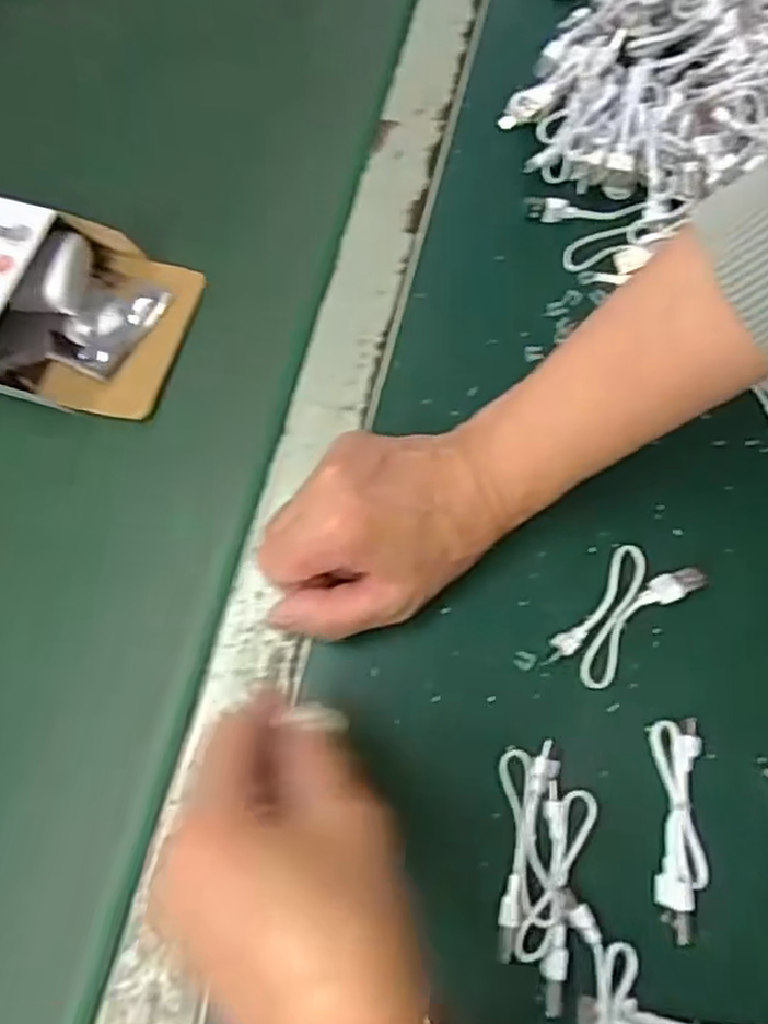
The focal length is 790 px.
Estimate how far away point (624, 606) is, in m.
0.35
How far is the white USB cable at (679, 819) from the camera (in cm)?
32.7
